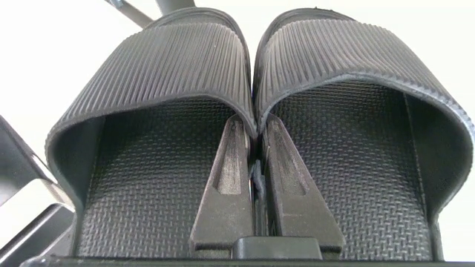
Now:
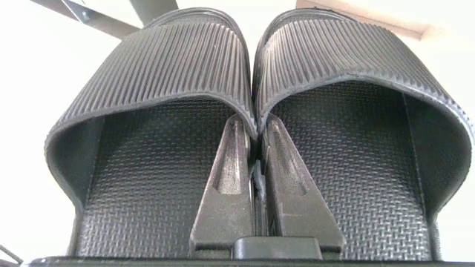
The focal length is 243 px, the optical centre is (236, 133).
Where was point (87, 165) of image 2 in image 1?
moved
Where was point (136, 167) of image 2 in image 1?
moved
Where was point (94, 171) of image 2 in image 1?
moved
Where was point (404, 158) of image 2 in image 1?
moved
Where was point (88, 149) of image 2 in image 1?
moved
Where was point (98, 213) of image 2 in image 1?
moved
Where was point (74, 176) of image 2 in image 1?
on the gripper
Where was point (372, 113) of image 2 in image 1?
moved
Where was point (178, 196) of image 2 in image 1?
moved
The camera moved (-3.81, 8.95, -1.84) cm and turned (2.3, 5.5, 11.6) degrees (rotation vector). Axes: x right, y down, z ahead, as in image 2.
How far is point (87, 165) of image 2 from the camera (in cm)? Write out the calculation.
In image 1: it moved, so can't triangulate
Estimated depth ≈ 12.1 cm
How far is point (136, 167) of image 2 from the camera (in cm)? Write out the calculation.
In image 1: it moved, so can't triangulate
Estimated depth ≈ 12.4 cm
